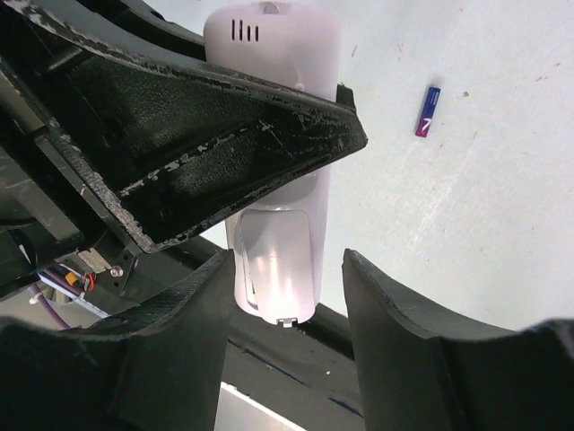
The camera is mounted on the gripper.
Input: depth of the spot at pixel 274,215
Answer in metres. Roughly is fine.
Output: 0.14
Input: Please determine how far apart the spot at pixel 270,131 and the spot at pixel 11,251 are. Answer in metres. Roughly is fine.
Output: 0.33
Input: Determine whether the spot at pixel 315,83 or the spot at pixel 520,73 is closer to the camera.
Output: spot at pixel 315,83
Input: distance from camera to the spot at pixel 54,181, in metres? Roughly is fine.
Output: 0.11
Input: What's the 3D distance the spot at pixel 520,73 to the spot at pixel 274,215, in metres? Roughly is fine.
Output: 0.28
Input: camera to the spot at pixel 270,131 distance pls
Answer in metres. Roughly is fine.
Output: 0.11
